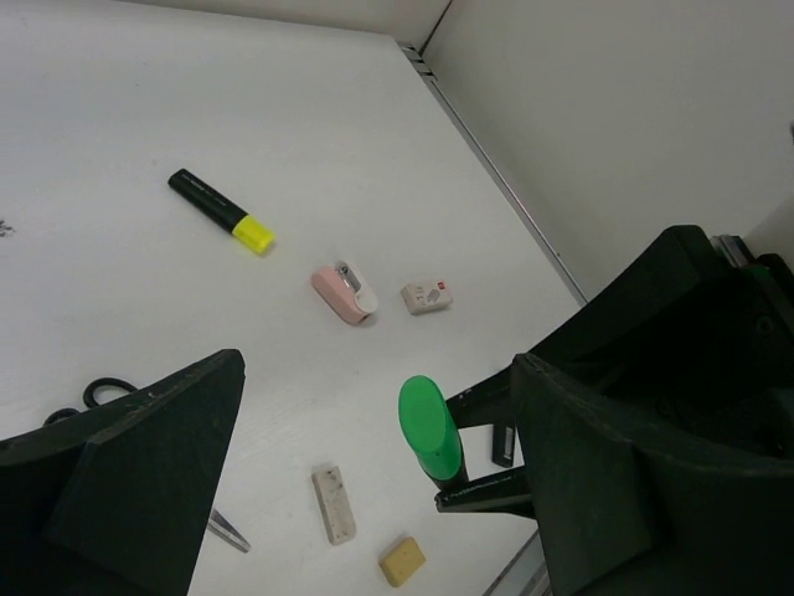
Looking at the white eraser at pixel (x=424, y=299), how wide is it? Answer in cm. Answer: 3.3 centimeters wide.
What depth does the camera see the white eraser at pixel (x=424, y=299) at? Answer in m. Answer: It's 0.523 meters away.
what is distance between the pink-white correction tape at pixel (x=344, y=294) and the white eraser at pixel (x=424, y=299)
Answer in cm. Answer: The distance is about 10.3 centimeters.
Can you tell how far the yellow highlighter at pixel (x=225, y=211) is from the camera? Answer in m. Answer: Maybe 0.441 meters.
